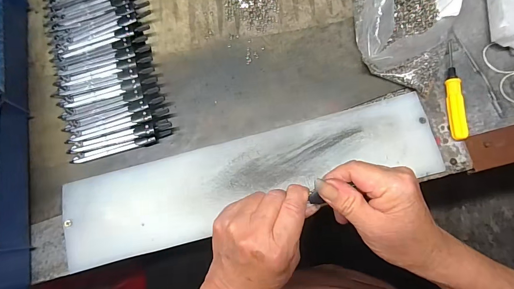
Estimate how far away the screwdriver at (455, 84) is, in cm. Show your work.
Edge pixels: (448, 41), (463, 139)
Real size parallel to the image plane ≈ 11.3 cm
Size in the image = √((463 - 448)² + (139 - 41)²) = 99 px
Focal length ≈ 310 px
Distance = focal length · real size / size in the image = 310 · 11.3 / 99 = 35.4 cm
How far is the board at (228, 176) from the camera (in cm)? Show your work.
Edge pixels: (64, 229), (431, 132)
Real size parallel to the image plane ≈ 40.8 cm
Size in the image = √((431 - 64)² + (229 - 132)²) = 380 px
Distance = focal length · real size / size in the image = 310 · 40.8 / 380 = 33.3 cm
